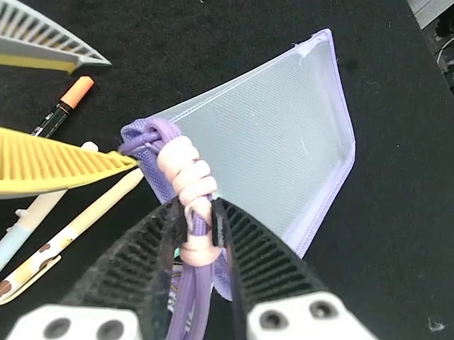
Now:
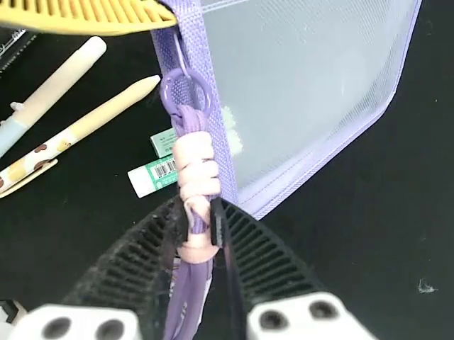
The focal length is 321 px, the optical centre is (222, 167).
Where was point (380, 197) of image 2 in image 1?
[370, 243]
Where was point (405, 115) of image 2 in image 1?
[374, 163]
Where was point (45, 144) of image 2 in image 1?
[49, 243]
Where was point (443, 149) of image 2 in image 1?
[417, 188]
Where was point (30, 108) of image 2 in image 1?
[33, 213]
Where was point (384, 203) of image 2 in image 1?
[374, 247]
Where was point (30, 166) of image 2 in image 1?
[35, 266]
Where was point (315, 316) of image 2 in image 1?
on the gripper
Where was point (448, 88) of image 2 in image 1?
[407, 133]
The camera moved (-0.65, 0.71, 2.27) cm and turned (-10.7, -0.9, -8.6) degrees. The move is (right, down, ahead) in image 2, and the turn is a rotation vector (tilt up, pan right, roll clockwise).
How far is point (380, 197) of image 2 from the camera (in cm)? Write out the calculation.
In image 1: (370, 243)
Lens distortion: small
Without the rotation = (370, 243) rotated by (10.7, 0.9, 8.6) degrees = (363, 203)
Parallax in x = 363 - 380 = -17 px
Pixels from centre = 363 - 222 = 141 px
Depth = (focal length * move right - pixels from centre * move ahead) / parallax = (321 * (-0.65) - 141 * 2.27) / (-17) = (-208.65 - 320.07) / (-17) = -528.72 / (-17) = 31.1 cm
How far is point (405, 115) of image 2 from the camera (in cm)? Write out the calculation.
In image 1: (374, 163)
Lens distortion: small
Without the rotation = (374, 163) rotated by (10.7, 0.9, 8.6) degrees = (386, 126)
Parallax in x = 386 - 405 = -19 px
Pixels from centre = 386 - 222 = 164 px
Depth = (focal length * move right - pixels from centre * move ahead) / parallax = (321 * (-0.65) - 164 * 2.27) / (-19) = (-208.65 - 372.28) / (-19) = -580.93 / (-19) = 30.6 cm
